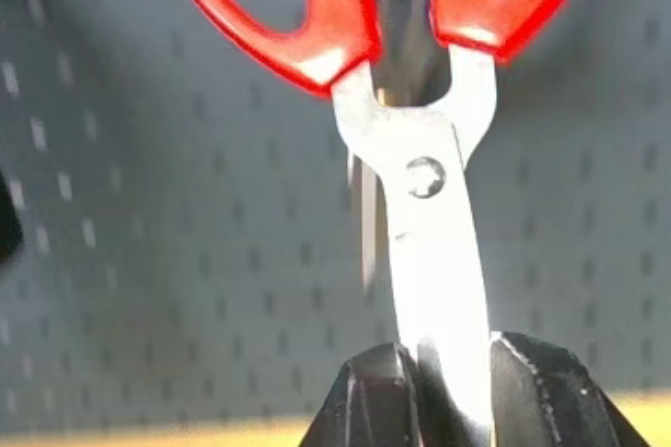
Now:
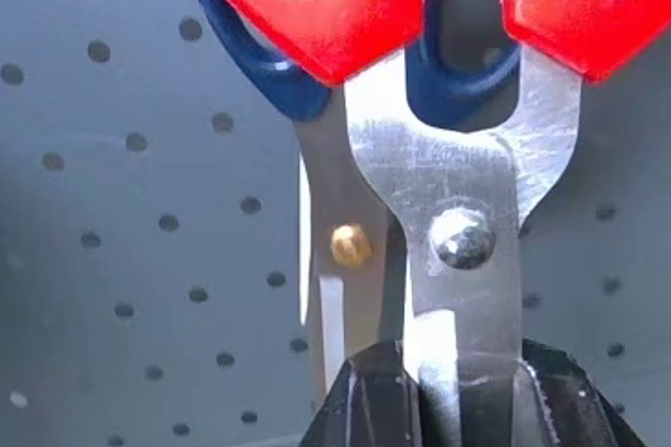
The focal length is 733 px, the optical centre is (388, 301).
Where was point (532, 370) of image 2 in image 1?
on the gripper
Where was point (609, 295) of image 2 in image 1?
[583, 174]
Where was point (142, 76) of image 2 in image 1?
out of view
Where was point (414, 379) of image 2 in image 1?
on the gripper
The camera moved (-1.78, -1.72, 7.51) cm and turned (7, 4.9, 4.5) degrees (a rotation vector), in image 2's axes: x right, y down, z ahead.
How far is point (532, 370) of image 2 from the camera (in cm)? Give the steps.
Same point in image 1: it moves with the camera, so can't triangulate
Estimated depth ≈ 8.7 cm
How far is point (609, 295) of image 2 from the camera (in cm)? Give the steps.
Same point in image 1: (583, 174)
Lens distortion: small
Corrected for the turn = (583, 174) rotated by (-7, -4.9, -4.5) degrees = (508, 254)
Shift in x = 508 - 609 = -101 px
Pixels from centre = 508 - 388 = 120 px
Depth = (focal length * move right - pixels from centre * move ahead) / shift = (733 * (-1.78) - 120 * 7.51) / (-101) = (-1304.74 - 901.2) / (-101) = -2205.94 / (-101) = 21.8 cm
